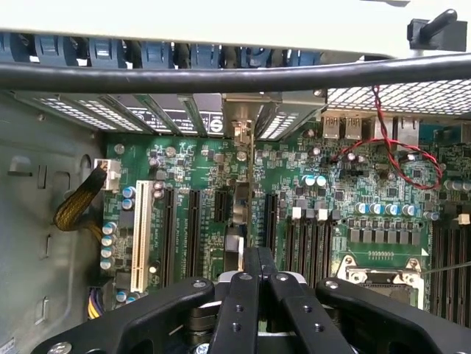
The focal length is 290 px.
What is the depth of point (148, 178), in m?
0.24
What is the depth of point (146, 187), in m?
0.22
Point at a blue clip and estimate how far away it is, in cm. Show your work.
Pixel: (107, 51)
Edges: (90, 53), (124, 53)
Size in pixels = 124 - 90 = 34 px
Real size: about 1.3 cm
Depth = focal length * real size / size in pixels = 290 * 1.3 / 34 = 11.1 cm
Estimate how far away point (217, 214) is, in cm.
22.9
